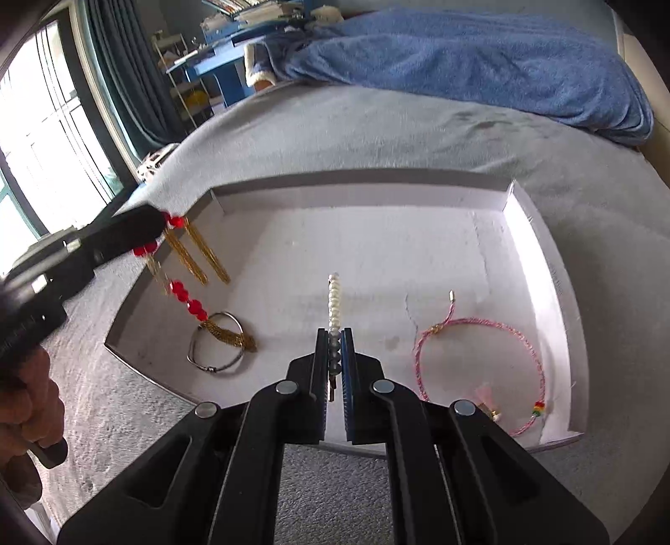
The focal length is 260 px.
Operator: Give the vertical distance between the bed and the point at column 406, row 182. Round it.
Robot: 3 cm
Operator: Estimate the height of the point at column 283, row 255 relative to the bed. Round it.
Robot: 0 cm
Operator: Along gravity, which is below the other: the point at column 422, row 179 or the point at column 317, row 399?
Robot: the point at column 422, row 179
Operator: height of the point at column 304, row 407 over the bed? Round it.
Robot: 6 cm
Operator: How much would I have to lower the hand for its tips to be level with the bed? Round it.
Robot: 2 cm
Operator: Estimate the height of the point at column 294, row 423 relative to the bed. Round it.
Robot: 6 cm
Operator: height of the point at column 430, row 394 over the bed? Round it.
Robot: 0 cm
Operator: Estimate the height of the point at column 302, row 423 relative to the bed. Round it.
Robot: 6 cm
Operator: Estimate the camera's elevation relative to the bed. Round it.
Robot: 14 cm
